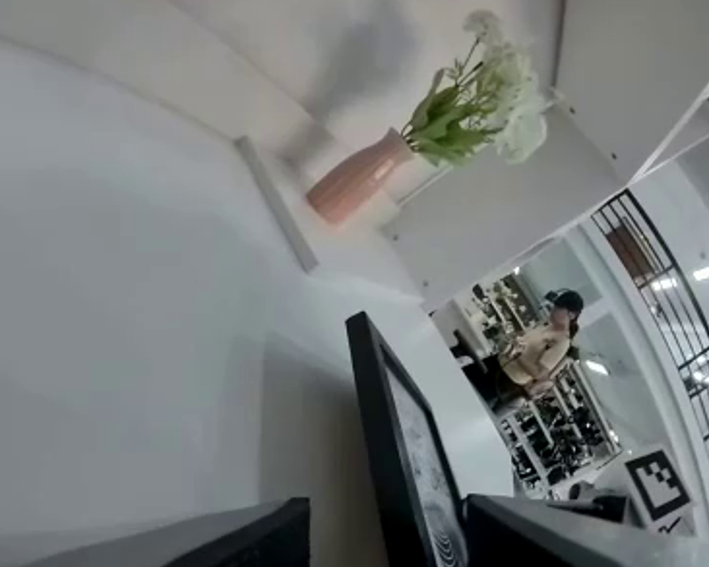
### Is the spot at column 270, row 324 nearer to the camera than the spot at column 212, row 531, or the other way round?
Options: the spot at column 270, row 324 | the spot at column 212, row 531
the spot at column 212, row 531

### Guess how far the spot at column 214, row 519 is from the lens.
Options: 0.039 metres | 0.070 metres
0.070 metres

### Report the depth value at the spot at column 229, row 521.
Options: 0.040 metres | 0.069 metres | 0.013 metres | 0.023 metres
0.069 metres

